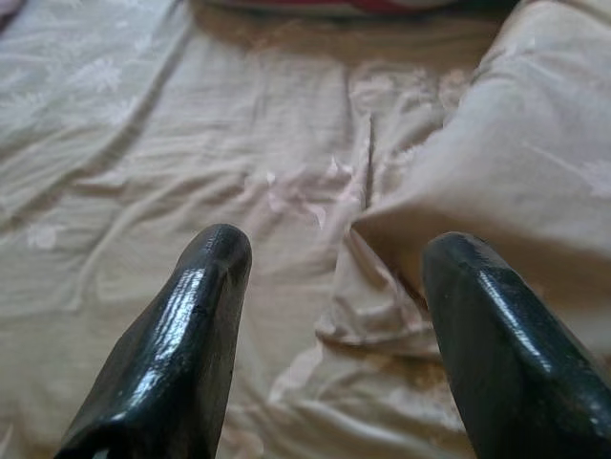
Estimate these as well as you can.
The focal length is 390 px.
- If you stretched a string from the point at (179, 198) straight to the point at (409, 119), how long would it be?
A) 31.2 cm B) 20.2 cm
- A)
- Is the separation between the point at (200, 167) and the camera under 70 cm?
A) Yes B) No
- A)
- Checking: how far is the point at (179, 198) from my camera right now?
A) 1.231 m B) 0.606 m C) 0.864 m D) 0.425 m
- D)
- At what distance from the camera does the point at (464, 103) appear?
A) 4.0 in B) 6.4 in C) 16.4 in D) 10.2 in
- C)
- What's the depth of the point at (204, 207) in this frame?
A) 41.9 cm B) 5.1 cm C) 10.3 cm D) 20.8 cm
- A)
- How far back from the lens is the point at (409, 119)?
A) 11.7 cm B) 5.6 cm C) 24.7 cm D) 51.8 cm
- D)
